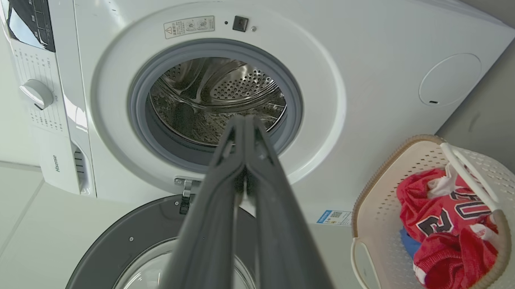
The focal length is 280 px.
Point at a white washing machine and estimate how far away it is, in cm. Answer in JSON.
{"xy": [187, 21], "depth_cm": 43.2}
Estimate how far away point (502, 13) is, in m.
0.502
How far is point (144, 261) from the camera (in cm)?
54.8
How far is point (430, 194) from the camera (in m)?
0.522
